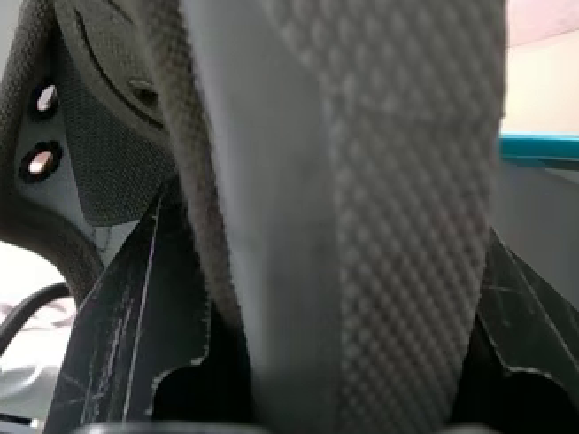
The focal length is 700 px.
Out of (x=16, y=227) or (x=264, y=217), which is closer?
(x=264, y=217)

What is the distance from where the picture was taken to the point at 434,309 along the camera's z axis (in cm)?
6.4

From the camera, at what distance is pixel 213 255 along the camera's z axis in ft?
0.223

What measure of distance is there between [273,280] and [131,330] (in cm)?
1.4

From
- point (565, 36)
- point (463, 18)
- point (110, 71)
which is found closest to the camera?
point (463, 18)

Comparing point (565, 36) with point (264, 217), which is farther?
point (565, 36)

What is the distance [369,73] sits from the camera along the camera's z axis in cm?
6.1

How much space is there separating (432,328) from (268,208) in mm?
18

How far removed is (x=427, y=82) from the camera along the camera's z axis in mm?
62

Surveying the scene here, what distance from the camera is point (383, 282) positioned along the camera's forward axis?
64 mm

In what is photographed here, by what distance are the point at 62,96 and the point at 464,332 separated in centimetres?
7.9

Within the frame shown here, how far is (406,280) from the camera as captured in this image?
0.064 meters

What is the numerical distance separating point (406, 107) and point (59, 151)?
0.258ft

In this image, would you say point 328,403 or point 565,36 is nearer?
point 328,403

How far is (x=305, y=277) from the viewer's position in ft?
0.213

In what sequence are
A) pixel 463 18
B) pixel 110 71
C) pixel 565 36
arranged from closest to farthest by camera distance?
pixel 463 18, pixel 110 71, pixel 565 36

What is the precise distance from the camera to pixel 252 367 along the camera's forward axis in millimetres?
66

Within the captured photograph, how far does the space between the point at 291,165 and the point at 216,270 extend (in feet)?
0.042

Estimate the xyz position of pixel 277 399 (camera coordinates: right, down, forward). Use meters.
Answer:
(-0.001, 0.017, 0.065)

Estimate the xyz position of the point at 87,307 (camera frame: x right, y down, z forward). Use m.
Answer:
(-0.021, 0.009, 0.071)

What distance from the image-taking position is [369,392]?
0.064m

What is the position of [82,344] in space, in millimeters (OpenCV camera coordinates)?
(-20, 12, 67)
